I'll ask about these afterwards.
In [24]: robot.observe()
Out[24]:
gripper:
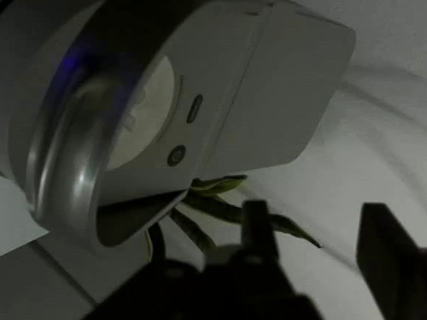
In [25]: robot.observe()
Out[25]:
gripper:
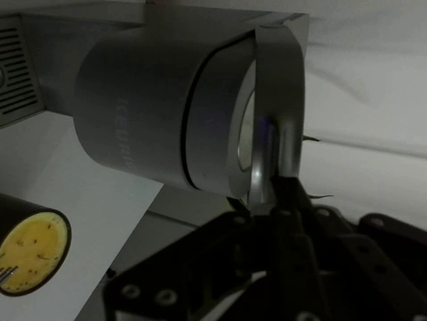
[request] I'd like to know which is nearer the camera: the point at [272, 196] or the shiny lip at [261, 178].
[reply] point at [272, 196]
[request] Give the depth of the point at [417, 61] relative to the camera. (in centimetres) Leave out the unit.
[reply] 59.9
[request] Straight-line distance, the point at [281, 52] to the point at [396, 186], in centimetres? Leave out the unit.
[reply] 77.7
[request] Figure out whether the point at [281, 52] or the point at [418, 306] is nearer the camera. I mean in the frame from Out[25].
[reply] point at [418, 306]
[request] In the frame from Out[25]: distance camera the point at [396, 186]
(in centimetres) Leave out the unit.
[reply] 82.6
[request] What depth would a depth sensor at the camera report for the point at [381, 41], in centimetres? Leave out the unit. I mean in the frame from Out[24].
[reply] 66.7
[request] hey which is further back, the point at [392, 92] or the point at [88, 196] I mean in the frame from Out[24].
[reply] point at [392, 92]
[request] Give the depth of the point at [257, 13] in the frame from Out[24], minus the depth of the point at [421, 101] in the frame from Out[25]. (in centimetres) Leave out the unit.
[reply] -37.4
